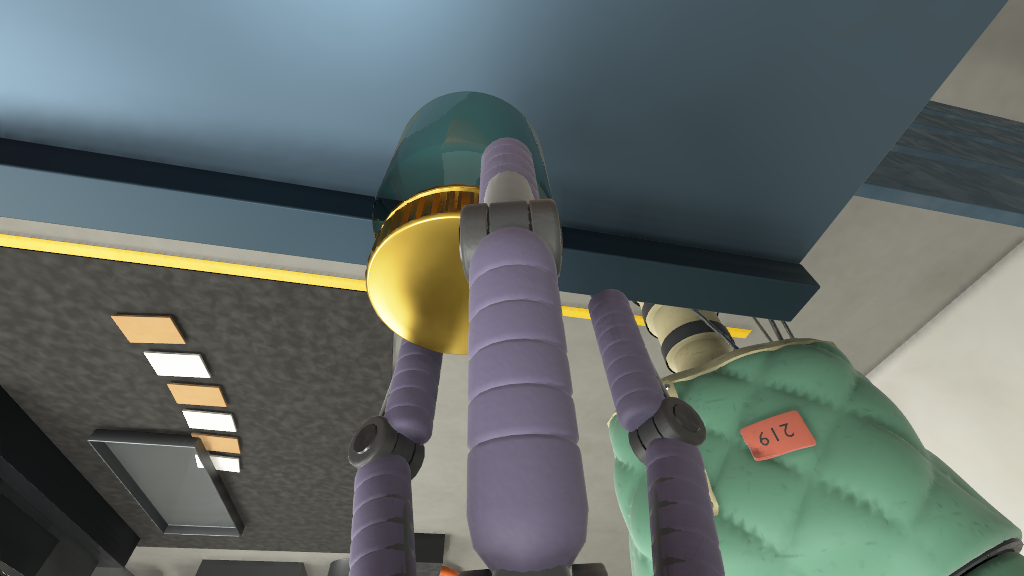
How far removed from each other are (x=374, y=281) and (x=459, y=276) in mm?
23

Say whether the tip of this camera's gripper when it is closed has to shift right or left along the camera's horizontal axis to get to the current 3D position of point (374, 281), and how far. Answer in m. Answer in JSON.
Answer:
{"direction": "left", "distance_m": 0.038}

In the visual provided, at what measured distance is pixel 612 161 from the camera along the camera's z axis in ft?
0.95

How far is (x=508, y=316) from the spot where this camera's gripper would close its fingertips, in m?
0.08

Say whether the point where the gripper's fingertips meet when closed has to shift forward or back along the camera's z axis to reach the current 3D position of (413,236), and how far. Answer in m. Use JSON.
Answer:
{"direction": "back", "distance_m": 0.027}

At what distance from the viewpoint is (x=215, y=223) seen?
0.28m

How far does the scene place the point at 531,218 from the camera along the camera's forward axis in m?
0.07

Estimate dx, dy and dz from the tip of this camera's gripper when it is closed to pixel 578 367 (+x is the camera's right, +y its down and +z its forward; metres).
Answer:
(0.285, 0.342, 1.724)

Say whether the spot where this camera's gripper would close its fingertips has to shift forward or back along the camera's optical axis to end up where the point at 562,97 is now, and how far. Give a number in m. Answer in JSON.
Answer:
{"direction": "forward", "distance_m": 0.129}

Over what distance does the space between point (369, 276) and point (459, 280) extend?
0.077 feet

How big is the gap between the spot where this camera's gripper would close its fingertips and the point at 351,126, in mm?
197

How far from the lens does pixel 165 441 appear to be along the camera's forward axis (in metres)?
2.01

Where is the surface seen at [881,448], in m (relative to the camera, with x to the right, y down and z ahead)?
(0.372, 0.161, 0.434)

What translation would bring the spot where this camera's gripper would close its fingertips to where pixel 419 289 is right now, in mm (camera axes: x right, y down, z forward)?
(-26, 0, -16)

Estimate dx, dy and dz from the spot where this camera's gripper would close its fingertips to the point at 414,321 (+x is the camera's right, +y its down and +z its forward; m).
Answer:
(-0.029, 0.010, -0.009)

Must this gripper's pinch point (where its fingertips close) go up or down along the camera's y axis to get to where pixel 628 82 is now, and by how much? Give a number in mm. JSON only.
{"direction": "up", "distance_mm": 123}

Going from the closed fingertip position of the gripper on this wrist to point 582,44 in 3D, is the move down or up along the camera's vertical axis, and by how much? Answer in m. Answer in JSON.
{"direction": "up", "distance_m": 0.137}

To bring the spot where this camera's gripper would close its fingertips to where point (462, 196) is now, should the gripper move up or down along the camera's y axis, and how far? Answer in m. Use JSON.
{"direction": "up", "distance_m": 0.023}

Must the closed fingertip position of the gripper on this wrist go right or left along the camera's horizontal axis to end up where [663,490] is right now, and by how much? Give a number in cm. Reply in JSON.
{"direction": "right", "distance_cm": 3.3}

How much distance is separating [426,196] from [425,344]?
45 mm
